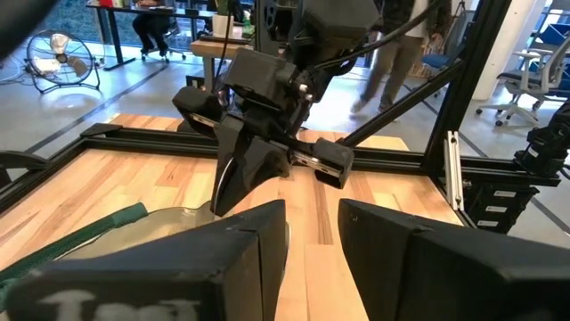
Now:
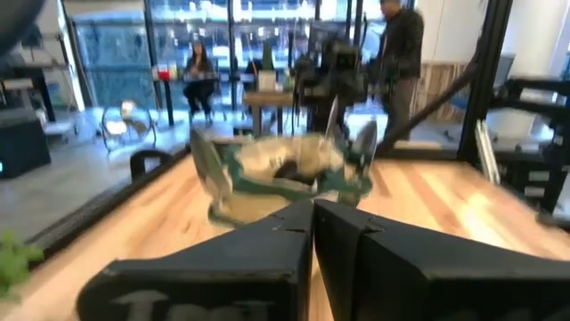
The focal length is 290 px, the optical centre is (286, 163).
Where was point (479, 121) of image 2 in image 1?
[451, 133]
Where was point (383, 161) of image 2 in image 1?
hidden
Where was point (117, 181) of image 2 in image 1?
[53, 131]
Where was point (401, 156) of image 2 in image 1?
[355, 163]
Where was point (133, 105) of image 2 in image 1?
[66, 37]
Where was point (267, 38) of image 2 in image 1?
out of view
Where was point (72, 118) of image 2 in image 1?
out of view
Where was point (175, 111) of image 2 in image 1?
[124, 46]
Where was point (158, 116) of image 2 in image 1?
[103, 50]
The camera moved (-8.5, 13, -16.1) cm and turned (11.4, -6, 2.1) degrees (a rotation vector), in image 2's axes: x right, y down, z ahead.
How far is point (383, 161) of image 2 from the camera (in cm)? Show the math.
In image 1: hidden, so can't triangulate
Depth by eye: about 73.3 cm
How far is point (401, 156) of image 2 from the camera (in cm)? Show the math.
In image 1: (355, 163)
Lens distortion: small
Corrected for the turn = (355, 163) rotated by (-11.4, 6, -2.1) degrees = (391, 219)
Shift in y = 219 - 156 = 63 px
Pixels from centre = 219 - 163 = 56 px
Depth = (focal length * move down - pixels from centre * move ahead) / shift = (290 * 13 - 56 * (-16.1)) / 63 = (3770 - (-901.6)) / 63 = 4671.6 / 63 = 74.2 cm
